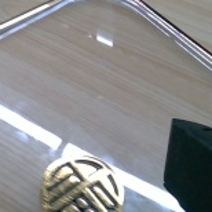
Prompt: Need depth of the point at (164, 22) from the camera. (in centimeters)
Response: 22.4 cm

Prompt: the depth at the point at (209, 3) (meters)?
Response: 0.245 m

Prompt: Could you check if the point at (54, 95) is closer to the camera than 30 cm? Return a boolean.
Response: True

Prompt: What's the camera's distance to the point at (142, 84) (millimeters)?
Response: 191 mm

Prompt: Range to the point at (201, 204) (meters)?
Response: 0.088 m

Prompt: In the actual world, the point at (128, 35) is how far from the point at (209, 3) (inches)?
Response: 2.9 in

